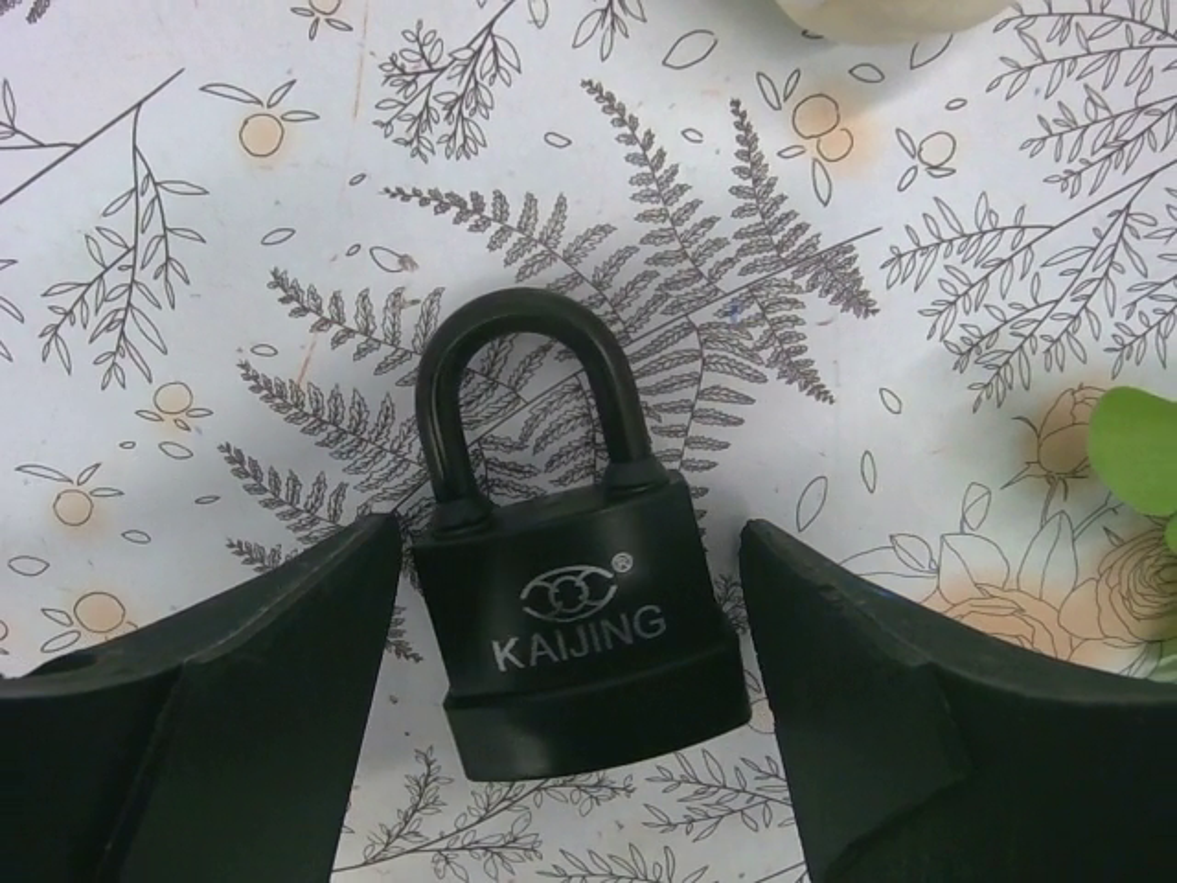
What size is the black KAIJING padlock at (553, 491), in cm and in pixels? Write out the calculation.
Real span: about 8.8 cm
Edge pixels: (511, 288), (610, 766)
Apparent span = sqrt((610 - 511)^2 + (766 - 288)^2) = 488 px
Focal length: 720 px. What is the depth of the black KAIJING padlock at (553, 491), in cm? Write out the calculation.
Depth = focal length * real span / apparent span = 720 * 8.8 / 488 = 13.0 cm
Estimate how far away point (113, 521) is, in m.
0.154
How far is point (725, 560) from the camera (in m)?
0.153
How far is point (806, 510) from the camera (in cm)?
15.1
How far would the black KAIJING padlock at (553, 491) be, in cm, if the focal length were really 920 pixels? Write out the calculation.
Depth = focal length * real span / apparent span = 920 * 8.8 / 488 = 16.6 cm
